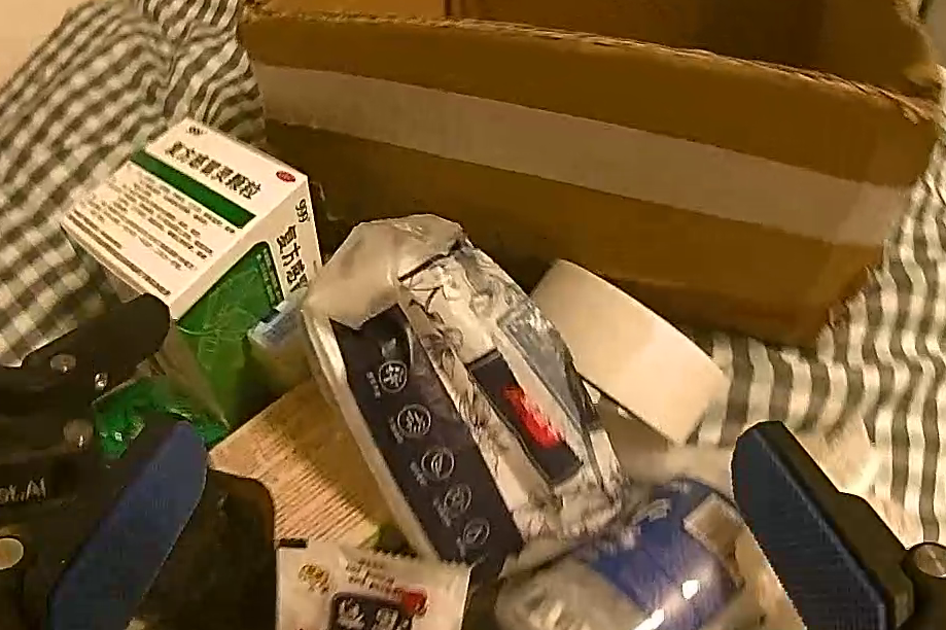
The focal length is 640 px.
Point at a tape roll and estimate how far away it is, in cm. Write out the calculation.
Location: (638, 350)
Opposite edges: (598, 390), (654, 312)
Apparent span = √((654 - 598)² + (390 - 312)²) = 96 px
Physical span ≈ 3.5 cm
Depth = focal length · physical span / apparent span = 640 · 3.5 / 96 = 23.3 cm
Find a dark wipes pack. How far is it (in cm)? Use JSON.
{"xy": [463, 391], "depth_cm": 20.4}
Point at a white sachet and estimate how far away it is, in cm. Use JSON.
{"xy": [371, 618], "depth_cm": 18.9}
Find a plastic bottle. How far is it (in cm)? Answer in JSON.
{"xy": [628, 607], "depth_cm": 16.7}
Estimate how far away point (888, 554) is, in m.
0.065
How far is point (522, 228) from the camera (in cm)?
27.3
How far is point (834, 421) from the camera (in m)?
0.249
